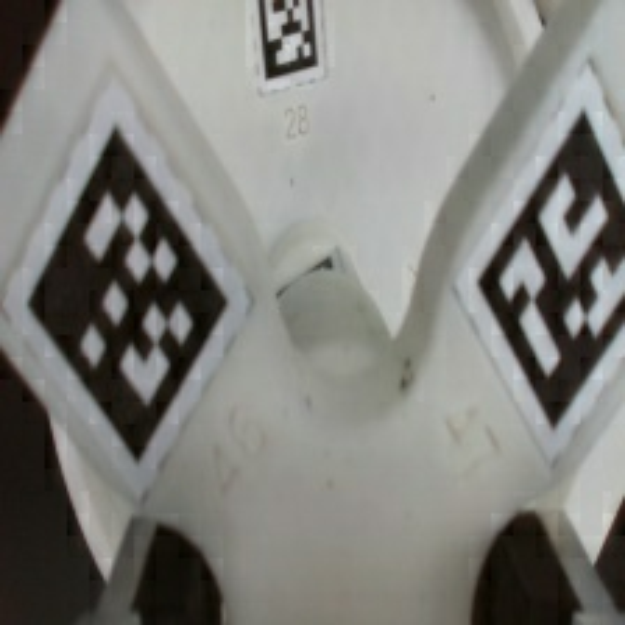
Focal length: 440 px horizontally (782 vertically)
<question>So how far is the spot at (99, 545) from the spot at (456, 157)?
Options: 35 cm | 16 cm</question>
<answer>16 cm</answer>
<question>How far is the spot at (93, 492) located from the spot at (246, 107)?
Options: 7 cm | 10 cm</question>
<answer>10 cm</answer>
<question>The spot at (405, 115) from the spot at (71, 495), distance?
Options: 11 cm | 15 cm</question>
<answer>15 cm</answer>
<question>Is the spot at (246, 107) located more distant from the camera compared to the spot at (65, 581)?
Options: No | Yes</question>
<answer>No</answer>
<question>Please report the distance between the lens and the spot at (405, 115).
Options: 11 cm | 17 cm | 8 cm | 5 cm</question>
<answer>17 cm</answer>
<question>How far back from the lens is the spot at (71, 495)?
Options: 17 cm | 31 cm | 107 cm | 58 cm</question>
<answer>17 cm</answer>
